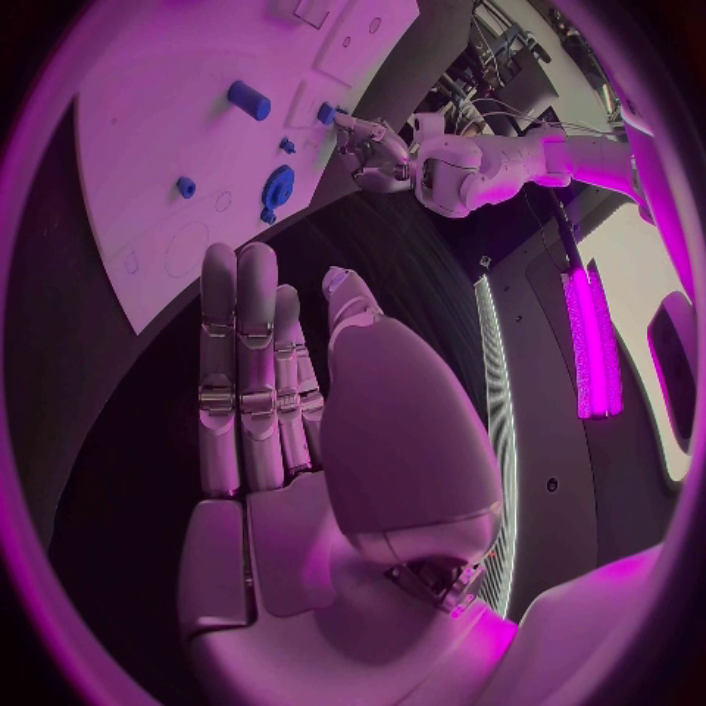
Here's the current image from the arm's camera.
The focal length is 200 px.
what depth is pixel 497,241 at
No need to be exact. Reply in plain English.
The estimated depth of pixel 497,241 from the camera is 2.3 meters.
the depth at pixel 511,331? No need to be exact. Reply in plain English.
In this image, the depth of pixel 511,331 is roughly 1.7 meters.
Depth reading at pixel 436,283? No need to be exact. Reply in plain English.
From the lens, pixel 436,283 is about 1.7 meters away.
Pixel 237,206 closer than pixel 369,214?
Yes.
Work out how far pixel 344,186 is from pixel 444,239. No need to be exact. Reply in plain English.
The distance of pixel 344,186 from pixel 444,239 is about 2.6 meters.
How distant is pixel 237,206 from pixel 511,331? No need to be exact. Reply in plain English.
The real-world distance between pixel 511,331 and pixel 237,206 is approximately 2.4 meters.
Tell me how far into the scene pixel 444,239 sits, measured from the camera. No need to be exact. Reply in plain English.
From the lens, pixel 444,239 is about 2.5 meters away.
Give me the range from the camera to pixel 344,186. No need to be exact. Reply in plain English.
The camera sees pixel 344,186 at a depth of 0.5 meters.
